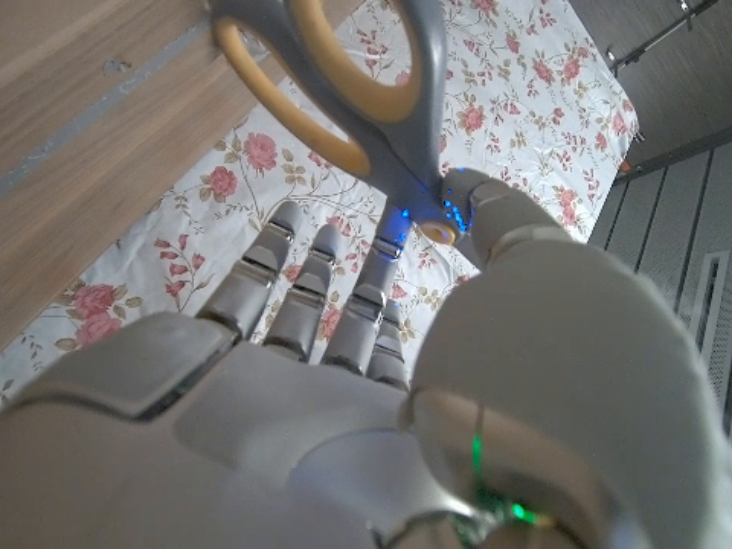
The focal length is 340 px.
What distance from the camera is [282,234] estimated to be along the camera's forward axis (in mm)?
154

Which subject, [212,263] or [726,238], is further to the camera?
[726,238]

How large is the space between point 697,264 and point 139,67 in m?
1.94

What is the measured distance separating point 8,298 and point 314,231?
0.43 meters

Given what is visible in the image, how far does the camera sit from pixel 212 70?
42.9cm

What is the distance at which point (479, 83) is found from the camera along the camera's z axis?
877 mm

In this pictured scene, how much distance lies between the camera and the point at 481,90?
87.5 cm

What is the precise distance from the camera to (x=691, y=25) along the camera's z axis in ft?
4.88

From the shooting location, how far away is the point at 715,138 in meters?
1.70

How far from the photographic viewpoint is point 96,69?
0.28m

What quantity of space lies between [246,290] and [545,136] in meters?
1.05

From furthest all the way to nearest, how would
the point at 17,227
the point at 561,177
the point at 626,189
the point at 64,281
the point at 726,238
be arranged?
the point at 626,189 > the point at 726,238 > the point at 561,177 > the point at 64,281 > the point at 17,227

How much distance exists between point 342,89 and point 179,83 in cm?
37.1

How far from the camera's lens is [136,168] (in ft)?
1.40

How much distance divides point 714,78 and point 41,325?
2.49 metres

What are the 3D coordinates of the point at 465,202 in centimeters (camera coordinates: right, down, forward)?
(3.5, -2.3, 12.0)

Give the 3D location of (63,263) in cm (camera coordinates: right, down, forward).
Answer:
(-37.6, -1.2, 42.8)

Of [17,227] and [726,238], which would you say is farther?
[726,238]

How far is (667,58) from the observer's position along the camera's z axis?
1608 mm

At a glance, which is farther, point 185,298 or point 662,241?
point 662,241

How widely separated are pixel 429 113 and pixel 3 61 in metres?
0.27

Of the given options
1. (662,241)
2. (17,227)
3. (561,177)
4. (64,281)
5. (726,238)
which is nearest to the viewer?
(17,227)

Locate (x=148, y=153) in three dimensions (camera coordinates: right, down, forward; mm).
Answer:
(-266, -137, 425)
